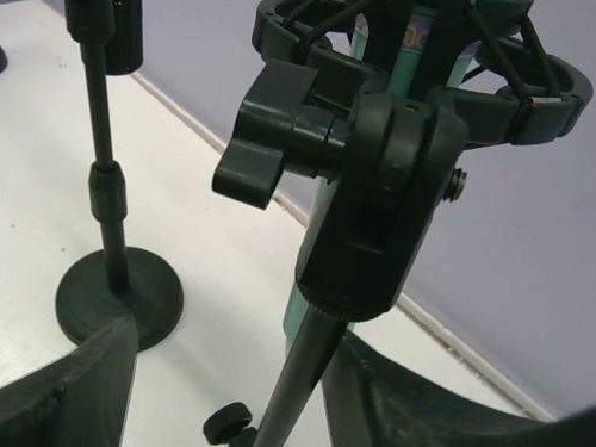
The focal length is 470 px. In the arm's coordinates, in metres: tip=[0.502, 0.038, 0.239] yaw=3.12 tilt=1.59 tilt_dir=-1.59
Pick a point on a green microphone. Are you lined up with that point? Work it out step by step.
Green microphone: at (417, 35)
Where the gripper would land, going straight down: (226, 329)
Offset right in the image ≈ 0.037 m
Offset up in the image ≈ 0.035 m
Image right, in the arm's axes = (cos(yaw), sin(yaw)) = (cos(3.12), sin(3.12)) = (-1.000, 0.022)
Image up, in the arm's axes = (-sin(yaw), cos(yaw)) = (-0.022, -1.000)
Move = offset right * image right + offset up * image up = 0.037 * (-1.000, 0.022) + 0.035 * (-0.022, -1.000) = (-0.038, -0.034) m
Goal = tip + move = (0.502, 0.038) + (-0.038, -0.034) = (0.464, 0.004) m
Distance to move = sqrt((-0.038)^2 + (-0.034)^2) = 0.051 m
Lined up (within 0.02 m)? 0.051 >= 0.02, so no
